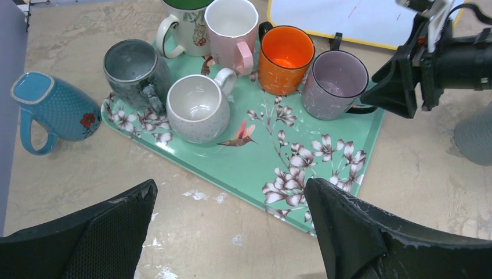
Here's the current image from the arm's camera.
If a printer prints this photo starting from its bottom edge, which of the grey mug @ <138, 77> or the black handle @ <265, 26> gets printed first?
The grey mug.
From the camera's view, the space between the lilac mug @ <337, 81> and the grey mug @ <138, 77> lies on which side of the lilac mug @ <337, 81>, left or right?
Left.
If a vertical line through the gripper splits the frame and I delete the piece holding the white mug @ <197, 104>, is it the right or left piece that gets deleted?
Left.
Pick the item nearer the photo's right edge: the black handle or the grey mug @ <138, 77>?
The black handle.
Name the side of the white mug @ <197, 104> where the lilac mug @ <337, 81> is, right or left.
Right.
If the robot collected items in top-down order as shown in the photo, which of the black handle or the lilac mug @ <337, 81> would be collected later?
The lilac mug.
